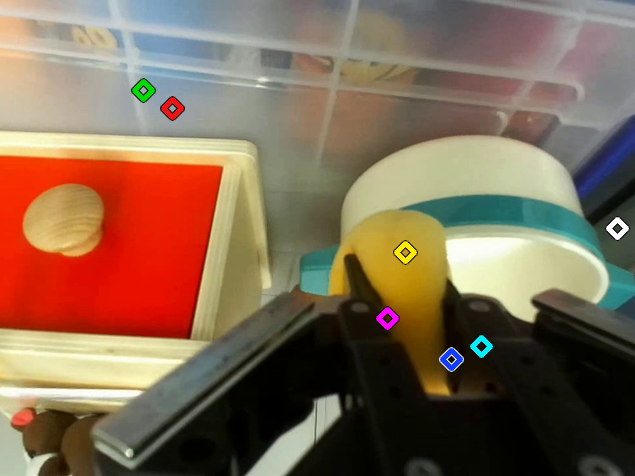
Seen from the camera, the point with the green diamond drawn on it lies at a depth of 21.7 cm.
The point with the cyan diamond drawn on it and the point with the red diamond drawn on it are 17.9 cm apart.
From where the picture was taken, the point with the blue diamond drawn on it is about 13.0 cm away.
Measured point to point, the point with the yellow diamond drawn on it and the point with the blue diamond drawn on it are 3.3 cm apart.
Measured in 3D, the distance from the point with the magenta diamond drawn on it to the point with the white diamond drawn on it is 25.9 cm.
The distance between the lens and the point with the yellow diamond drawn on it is 14.6 cm.
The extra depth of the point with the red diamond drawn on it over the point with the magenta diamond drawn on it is 8.8 cm.
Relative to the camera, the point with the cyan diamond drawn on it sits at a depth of 10.4 cm.
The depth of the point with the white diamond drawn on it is 32.3 cm.
